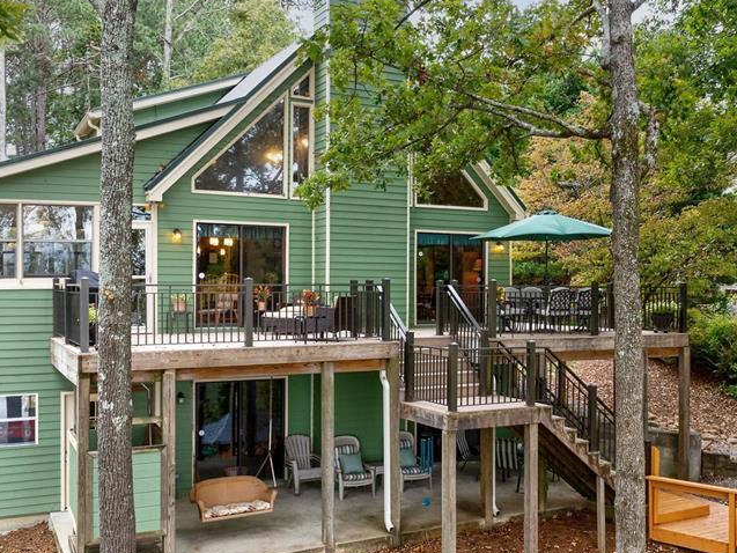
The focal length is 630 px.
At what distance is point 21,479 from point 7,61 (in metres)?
25.4

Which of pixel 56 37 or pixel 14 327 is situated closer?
pixel 14 327

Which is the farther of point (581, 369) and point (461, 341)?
point (581, 369)

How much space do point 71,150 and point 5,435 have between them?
15.3 ft

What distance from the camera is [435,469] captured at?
12255mm

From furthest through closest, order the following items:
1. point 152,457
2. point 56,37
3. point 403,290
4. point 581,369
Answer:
point 56,37
point 581,369
point 403,290
point 152,457

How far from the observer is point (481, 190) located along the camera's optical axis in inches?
520

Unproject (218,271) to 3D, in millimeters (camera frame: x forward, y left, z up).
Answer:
(11409, 2658, 86)

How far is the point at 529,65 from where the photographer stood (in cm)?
908

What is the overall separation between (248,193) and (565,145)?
9319mm

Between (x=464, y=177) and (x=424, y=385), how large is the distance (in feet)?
17.6

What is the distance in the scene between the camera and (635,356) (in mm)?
6669

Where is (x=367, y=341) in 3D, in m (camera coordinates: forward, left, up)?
(9.20, 0.01, -0.96)

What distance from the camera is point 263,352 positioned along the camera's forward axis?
331 inches

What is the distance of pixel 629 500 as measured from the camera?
657cm

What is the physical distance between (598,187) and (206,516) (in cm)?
1269

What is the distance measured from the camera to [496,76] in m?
8.96

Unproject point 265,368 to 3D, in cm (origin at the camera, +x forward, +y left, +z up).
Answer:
(1022, 164, -148)

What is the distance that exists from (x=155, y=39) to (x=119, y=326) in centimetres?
2455

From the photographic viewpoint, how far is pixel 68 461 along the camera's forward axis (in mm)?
9664

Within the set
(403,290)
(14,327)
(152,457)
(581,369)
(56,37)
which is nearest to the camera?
(152,457)

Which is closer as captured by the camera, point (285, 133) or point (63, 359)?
point (63, 359)

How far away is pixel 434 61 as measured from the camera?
863cm
